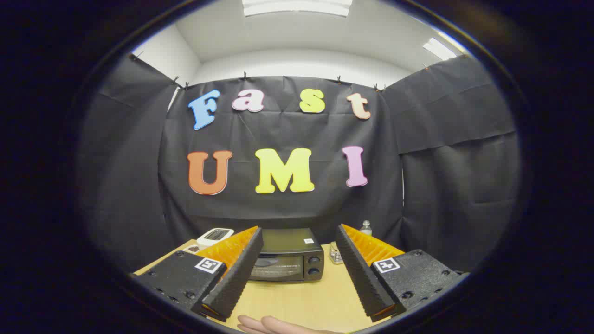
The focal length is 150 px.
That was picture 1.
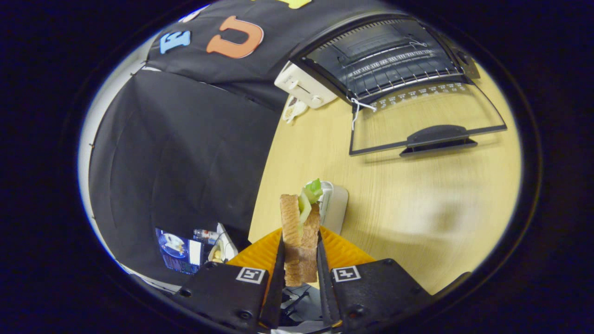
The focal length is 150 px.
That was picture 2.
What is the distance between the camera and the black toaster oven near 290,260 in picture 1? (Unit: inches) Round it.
15in.
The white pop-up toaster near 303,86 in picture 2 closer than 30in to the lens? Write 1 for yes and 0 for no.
1
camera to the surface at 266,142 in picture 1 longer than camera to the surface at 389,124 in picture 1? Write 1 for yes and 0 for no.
0
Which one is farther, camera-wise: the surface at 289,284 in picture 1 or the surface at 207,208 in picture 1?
The surface at 207,208 in picture 1.
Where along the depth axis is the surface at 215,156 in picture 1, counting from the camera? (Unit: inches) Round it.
33in.
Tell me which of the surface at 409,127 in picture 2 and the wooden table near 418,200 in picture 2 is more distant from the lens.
The surface at 409,127 in picture 2.
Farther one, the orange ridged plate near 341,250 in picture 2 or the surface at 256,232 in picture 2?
The surface at 256,232 in picture 2.
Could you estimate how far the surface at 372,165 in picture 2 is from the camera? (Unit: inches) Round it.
9in.
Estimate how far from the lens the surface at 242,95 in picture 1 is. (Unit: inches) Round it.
39in.
